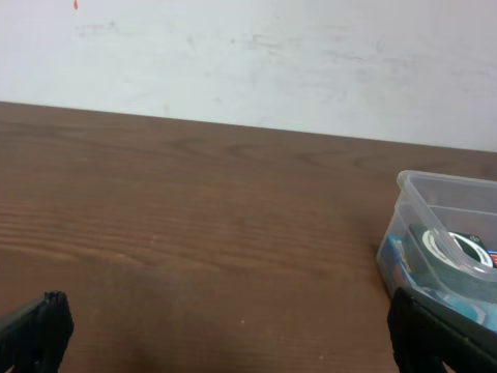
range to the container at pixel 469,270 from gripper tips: 0.21 meters
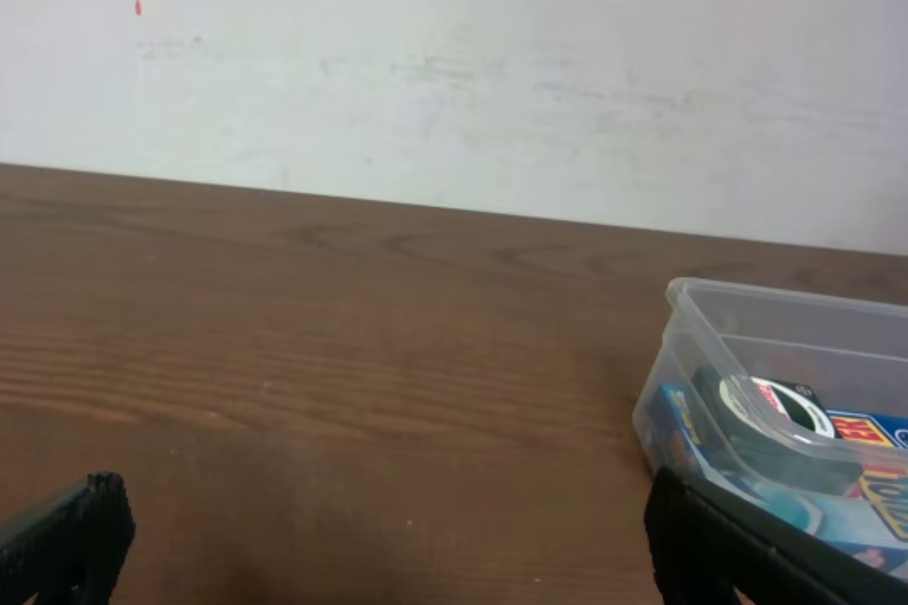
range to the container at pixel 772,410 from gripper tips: 0.22 meters
